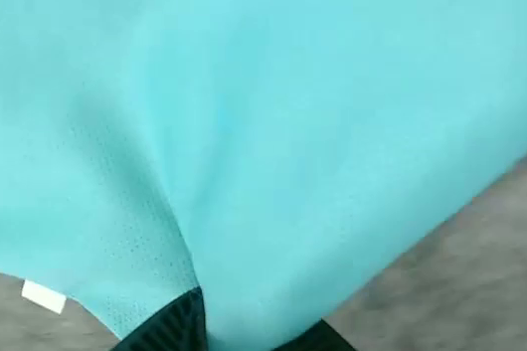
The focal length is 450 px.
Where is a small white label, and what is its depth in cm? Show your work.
Pixel: (44, 296)
Opposite edges: (22, 287), (64, 306)
Size in pixels = √((64 − 22)² + (306 − 287)²) = 46 px
Actual size ≈ 1.8 cm
Distance from the camera = focal length × actual size / size in pixels = 450 × 1.8 / 46 = 17.6 cm
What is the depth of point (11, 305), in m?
0.18
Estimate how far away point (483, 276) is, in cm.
14.9
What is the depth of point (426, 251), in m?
0.15
